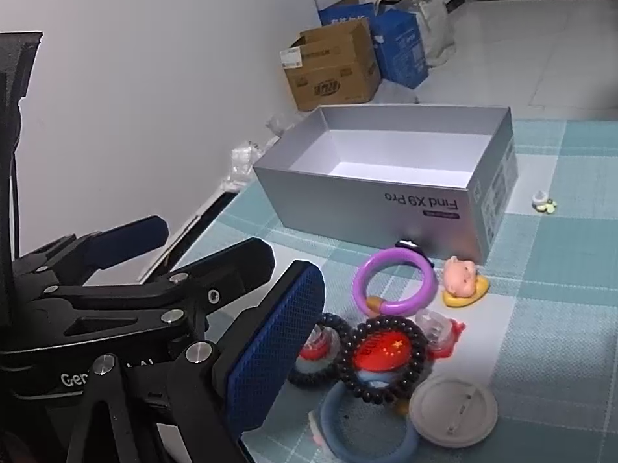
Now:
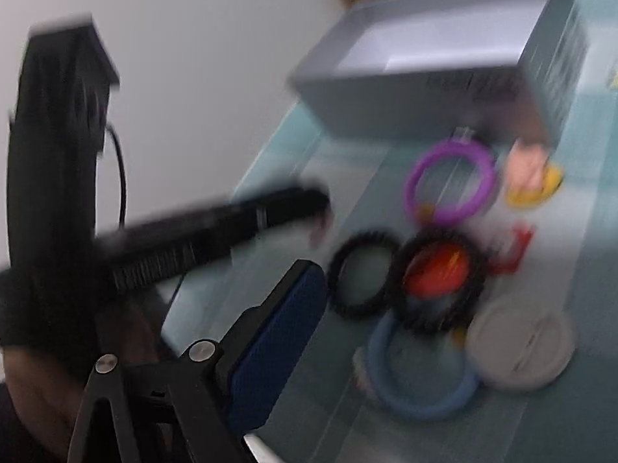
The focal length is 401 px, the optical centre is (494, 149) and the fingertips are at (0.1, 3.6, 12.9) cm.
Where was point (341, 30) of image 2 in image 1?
[302, 129]
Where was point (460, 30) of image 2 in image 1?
[411, 149]
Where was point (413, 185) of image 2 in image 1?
[363, 280]
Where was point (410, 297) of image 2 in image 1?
[359, 372]
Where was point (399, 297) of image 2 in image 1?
[349, 371]
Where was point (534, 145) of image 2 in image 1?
[469, 257]
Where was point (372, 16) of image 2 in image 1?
[330, 120]
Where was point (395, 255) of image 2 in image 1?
[345, 336]
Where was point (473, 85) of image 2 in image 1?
[425, 202]
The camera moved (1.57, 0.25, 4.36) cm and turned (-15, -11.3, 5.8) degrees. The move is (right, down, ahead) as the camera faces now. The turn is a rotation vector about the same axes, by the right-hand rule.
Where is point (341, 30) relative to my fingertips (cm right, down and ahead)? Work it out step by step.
Same point in image 1: (302, 129)
Lens distortion: too large to triangulate
Depth by eye ≈ 29.6 cm
Right of the camera ≈ -12.3 cm
Down from the camera ≈ -9.5 cm
From the fingertips = (right, down, depth) - fingertips = (-12.3, -9.5, 29.6) - (0.1, 3.6, 12.9) = (-12.4, -13.1, 16.7) cm
Between the fingers? no
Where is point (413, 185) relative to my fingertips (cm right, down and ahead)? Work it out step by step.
Same point in image 1: (363, 280)
Lens distortion: too large to triangulate
Depth by eye ≈ 22.2 cm
Right of the camera = (x - centre x) · depth / focal length = (413 - 494) · 22.2 / 401 = -4.5 cm
Down from the camera = (y - centre y) · depth / focal length = (185 - 149) · 22.2 / 401 = 2.0 cm
From the fingertips = (right, down, depth) - fingertips = (-4.5, 2.0, 22.2) - (0.1, 3.6, 12.9) = (-4.6, -1.6, 9.3) cm
Between the fingers? no
